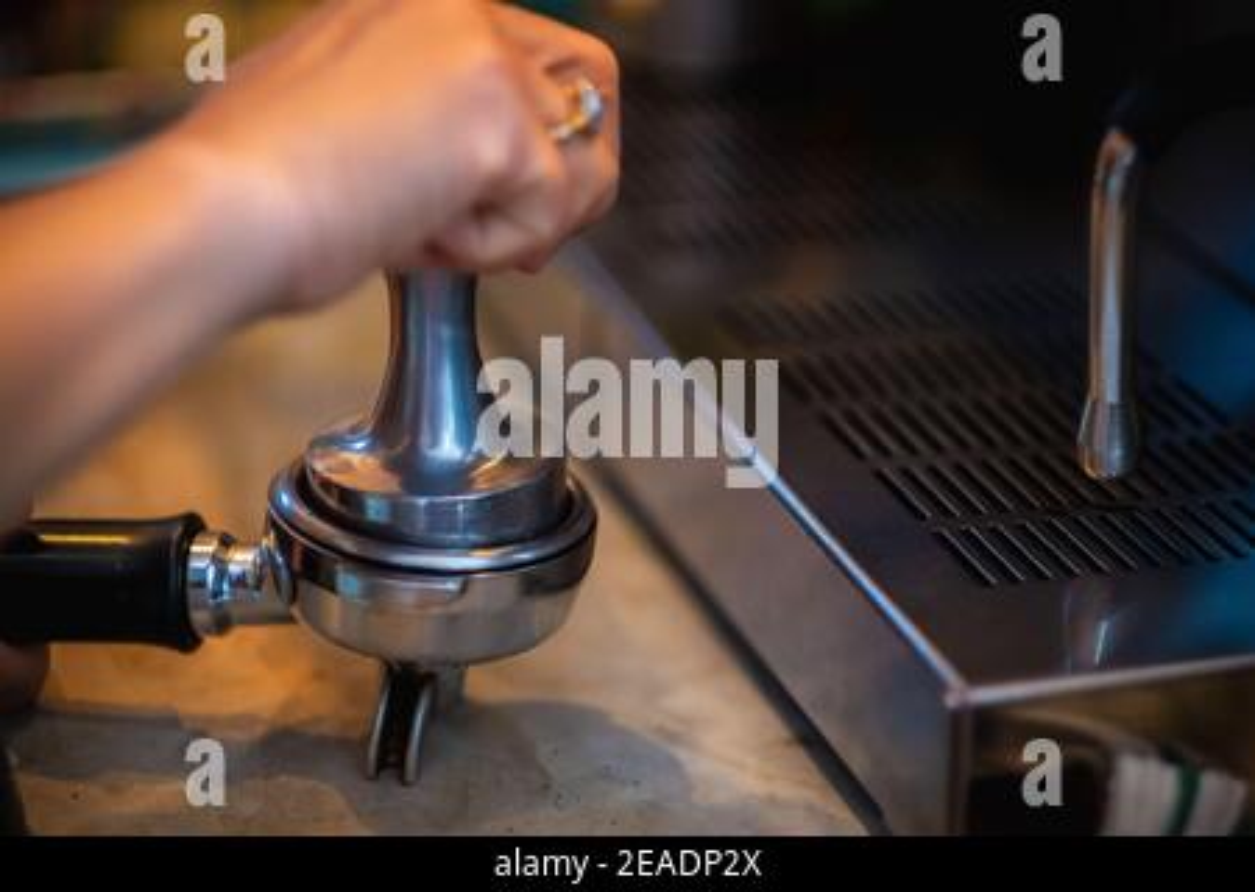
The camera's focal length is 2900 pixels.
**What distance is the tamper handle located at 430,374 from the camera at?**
63.9 centimeters

